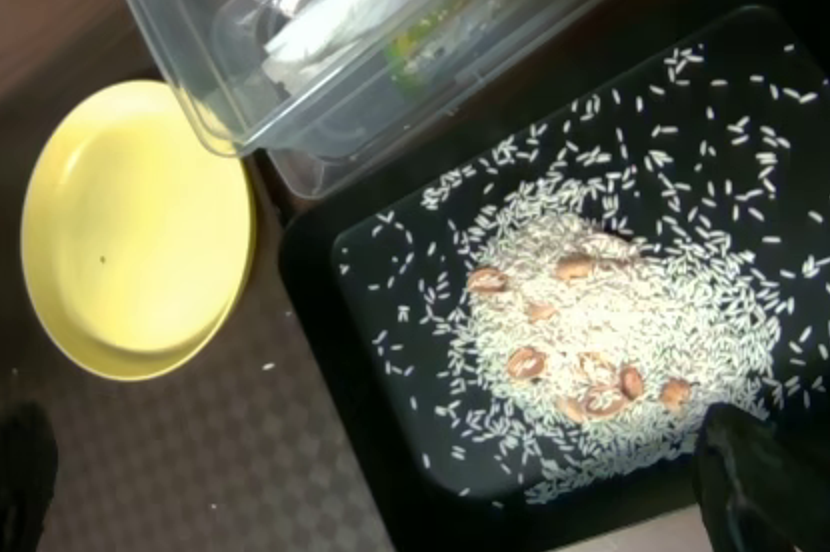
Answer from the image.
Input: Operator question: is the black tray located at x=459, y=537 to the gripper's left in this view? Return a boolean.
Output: False
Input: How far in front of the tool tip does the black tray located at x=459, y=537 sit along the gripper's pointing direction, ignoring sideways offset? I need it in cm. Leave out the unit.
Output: 15.4
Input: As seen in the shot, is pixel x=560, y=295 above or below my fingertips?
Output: Above
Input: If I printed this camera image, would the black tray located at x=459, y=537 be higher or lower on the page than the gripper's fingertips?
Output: Lower
